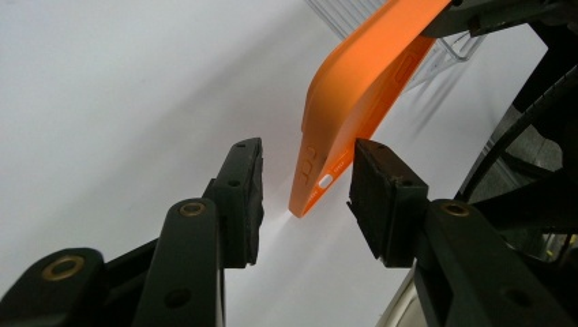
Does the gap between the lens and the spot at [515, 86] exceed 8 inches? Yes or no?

Yes

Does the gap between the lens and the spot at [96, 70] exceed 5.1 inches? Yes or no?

Yes

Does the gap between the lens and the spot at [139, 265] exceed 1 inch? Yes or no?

Yes

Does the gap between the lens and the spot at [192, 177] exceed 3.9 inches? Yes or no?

Yes

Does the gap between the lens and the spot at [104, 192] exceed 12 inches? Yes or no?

No

